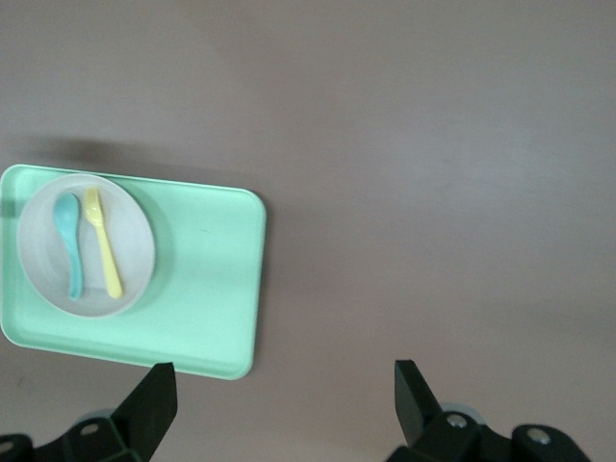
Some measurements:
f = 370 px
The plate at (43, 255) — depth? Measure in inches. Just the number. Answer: 20.2
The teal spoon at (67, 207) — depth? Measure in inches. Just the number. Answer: 19.3
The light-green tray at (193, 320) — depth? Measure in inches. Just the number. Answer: 20.6
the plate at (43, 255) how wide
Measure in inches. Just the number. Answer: 7.2
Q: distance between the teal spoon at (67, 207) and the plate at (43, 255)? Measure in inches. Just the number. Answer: 3.4
